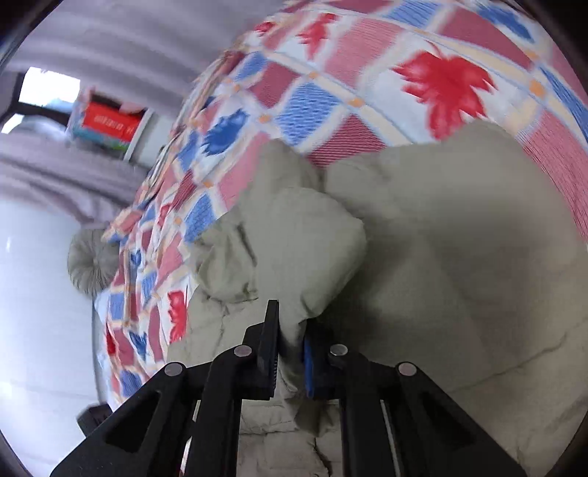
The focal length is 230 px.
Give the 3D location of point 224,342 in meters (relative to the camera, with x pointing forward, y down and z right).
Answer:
(0.269, 0.119, -0.083)

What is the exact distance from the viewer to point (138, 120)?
2.660 feet

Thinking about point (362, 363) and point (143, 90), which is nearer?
point (362, 363)

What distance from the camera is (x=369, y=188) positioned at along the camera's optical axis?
17.9 centimetres

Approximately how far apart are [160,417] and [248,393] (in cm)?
3.3

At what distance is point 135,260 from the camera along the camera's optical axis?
709 mm

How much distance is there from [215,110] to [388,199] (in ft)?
1.716

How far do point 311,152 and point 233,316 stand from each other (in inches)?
9.29

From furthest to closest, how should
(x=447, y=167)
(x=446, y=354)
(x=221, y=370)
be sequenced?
(x=447, y=167)
(x=446, y=354)
(x=221, y=370)

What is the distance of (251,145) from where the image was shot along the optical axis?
0.367m

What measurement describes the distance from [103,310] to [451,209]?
3.771ft

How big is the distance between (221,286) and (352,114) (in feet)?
0.914

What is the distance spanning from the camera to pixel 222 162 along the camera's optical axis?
1.341 ft

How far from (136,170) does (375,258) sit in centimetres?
123.6

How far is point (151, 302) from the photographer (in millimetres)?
539

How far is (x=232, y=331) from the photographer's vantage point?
266 millimetres

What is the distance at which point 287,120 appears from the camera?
1.040 feet

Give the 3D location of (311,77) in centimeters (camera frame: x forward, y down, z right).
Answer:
(29.5, -29.1, 3.8)

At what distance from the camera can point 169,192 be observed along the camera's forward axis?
22.23 inches

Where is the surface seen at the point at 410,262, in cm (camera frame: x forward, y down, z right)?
(14.1, 0.8, 8.5)

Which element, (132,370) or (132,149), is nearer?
(132,370)

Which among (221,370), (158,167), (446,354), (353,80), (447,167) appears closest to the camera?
(221,370)

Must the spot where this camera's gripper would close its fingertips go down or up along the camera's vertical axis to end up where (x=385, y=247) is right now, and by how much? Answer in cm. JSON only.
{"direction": "up", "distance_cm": 3.9}

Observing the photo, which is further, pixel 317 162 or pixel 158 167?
pixel 158 167

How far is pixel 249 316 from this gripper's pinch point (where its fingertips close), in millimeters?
137

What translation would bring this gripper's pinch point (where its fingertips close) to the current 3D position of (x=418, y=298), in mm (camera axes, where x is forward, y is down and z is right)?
(2, -5, 86)

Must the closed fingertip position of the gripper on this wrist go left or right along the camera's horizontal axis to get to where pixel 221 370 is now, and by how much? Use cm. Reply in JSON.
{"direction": "left", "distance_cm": 2.4}
